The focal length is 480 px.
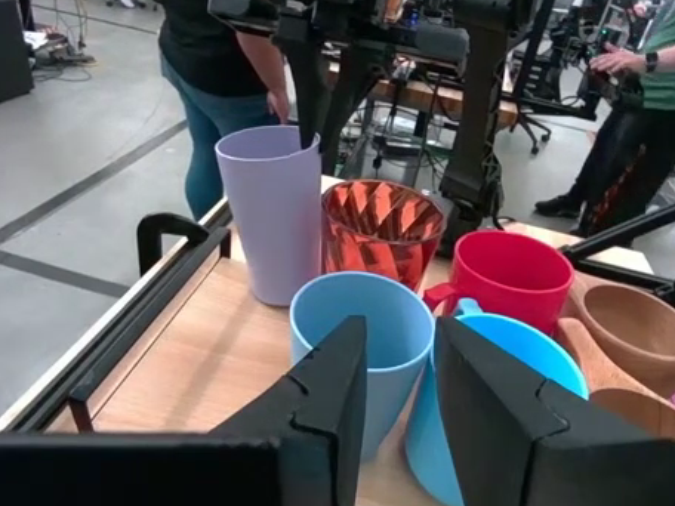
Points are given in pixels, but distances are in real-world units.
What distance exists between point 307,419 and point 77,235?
2.41 metres

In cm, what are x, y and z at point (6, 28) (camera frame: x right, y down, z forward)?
(-209.9, -142.6, 315.4)

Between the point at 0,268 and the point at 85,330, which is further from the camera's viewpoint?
the point at 0,268

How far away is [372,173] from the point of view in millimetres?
2872

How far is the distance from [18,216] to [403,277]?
8.034 ft

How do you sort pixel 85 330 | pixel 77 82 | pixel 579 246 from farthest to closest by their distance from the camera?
1. pixel 77 82
2. pixel 85 330
3. pixel 579 246

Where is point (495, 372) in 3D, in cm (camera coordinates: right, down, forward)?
(2.5, 1.9, 7.5)

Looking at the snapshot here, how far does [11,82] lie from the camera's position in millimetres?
3282

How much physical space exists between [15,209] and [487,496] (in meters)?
2.70

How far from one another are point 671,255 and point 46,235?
3135 millimetres

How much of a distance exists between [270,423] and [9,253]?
2365mm

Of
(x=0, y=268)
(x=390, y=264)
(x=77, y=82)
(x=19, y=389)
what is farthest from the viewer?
(x=77, y=82)

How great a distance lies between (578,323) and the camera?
33.8cm

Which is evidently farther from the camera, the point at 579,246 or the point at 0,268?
the point at 0,268

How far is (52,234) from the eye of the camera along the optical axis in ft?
7.10

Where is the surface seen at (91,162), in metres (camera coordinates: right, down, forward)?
(-1.397, -0.517, 2.796)

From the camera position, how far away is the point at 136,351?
1.106ft

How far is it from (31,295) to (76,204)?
702 mm

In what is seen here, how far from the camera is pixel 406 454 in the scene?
11.91 inches

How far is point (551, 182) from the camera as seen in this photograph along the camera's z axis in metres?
3.27

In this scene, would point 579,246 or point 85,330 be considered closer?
point 579,246

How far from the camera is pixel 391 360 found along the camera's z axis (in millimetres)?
301

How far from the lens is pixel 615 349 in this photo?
0.32 m
